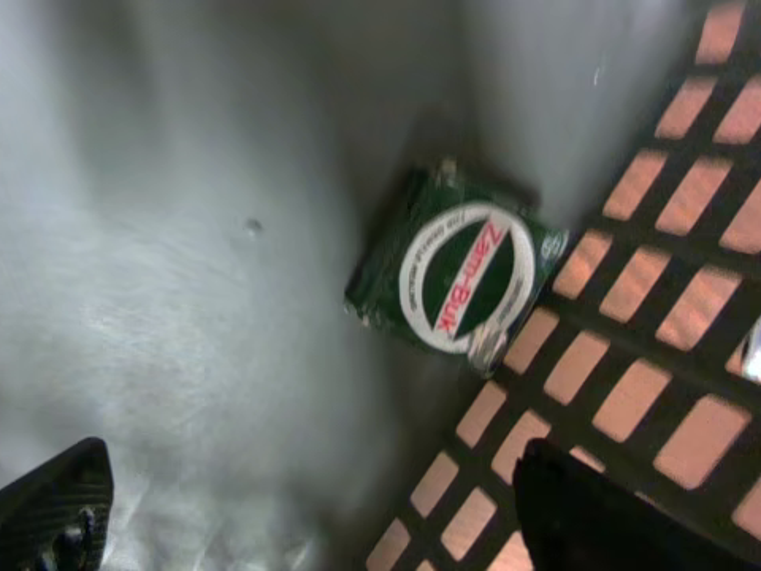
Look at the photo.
> Should the jaws be shifted right to match up with the teal packet? Reply YES or NO.
YES
> Would the hand remain short of the teal packet following a 22 centimeters forward move along its axis? Reply YES or NO.
NO
